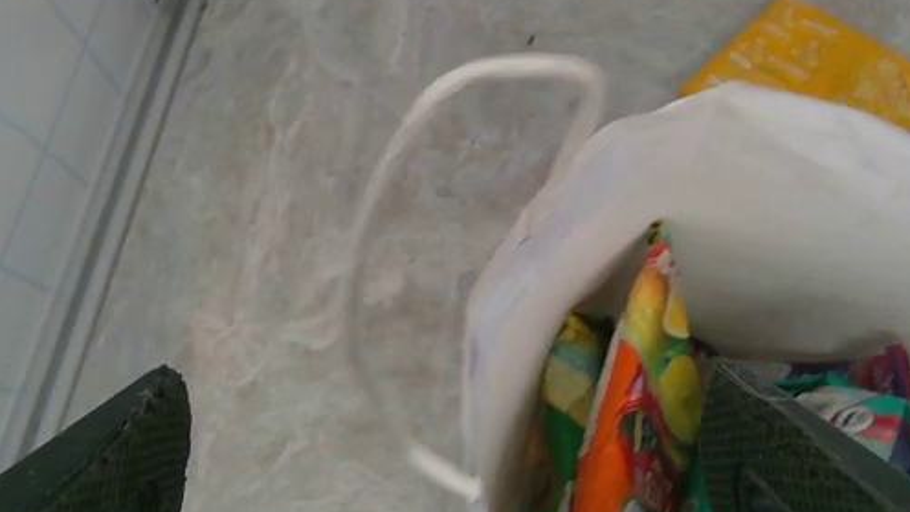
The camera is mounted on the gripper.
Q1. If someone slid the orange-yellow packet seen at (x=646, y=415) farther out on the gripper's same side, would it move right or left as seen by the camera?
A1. Right

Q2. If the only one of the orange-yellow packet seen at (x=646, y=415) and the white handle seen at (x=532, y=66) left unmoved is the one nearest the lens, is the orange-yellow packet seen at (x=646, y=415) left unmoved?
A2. Yes

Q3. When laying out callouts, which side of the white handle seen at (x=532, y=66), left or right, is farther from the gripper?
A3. Right

